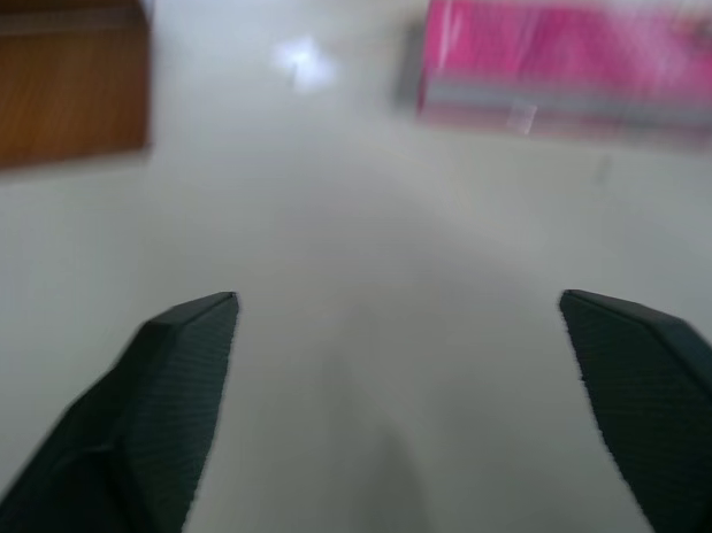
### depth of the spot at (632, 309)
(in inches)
The spot at (632, 309) sits about 3.1 inches away.

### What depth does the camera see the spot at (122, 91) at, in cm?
Close to 26.7 centimetres.

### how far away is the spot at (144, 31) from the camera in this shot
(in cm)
I'd say 32.1 centimetres.

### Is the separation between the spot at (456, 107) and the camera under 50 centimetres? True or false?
True.

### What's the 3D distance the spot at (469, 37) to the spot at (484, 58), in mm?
I'd say 29 millimetres.

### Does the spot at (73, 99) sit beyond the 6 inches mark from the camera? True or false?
True.

